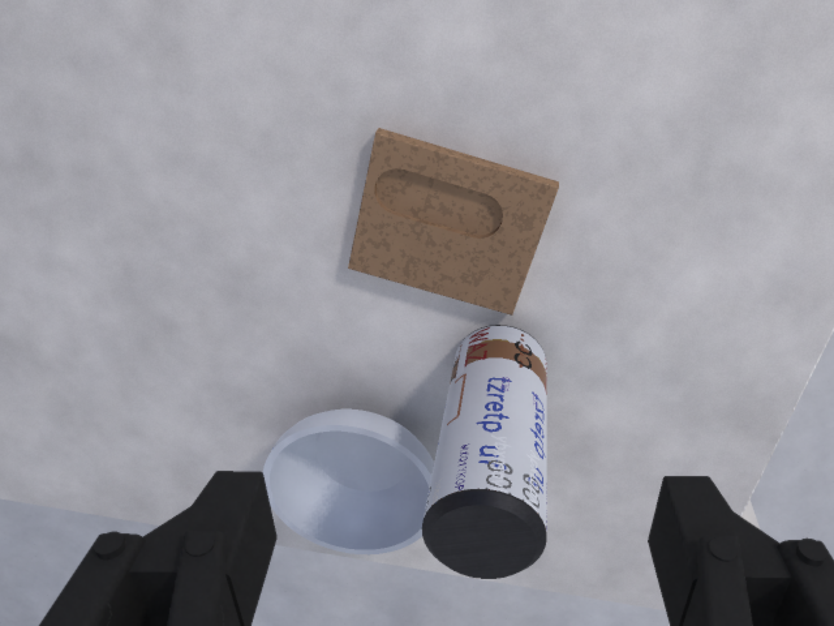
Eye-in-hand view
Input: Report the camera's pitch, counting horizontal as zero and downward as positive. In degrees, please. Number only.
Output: 57
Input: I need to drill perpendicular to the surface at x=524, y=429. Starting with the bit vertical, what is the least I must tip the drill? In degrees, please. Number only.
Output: 90
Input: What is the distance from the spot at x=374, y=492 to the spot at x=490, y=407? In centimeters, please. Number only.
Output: 17.0
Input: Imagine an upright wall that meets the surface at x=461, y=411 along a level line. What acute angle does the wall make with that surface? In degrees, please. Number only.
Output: 0
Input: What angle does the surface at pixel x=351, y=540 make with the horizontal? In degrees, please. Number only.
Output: 85
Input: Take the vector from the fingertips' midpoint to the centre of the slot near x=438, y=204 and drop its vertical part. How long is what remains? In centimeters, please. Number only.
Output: 4.6
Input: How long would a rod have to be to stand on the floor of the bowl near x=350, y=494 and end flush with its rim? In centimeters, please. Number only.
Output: 3.2
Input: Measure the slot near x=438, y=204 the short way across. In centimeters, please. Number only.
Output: 2.5
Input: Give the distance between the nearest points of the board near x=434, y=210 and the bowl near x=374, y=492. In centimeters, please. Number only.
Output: 8.2
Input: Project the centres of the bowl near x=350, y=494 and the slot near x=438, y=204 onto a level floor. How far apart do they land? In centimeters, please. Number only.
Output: 18.3
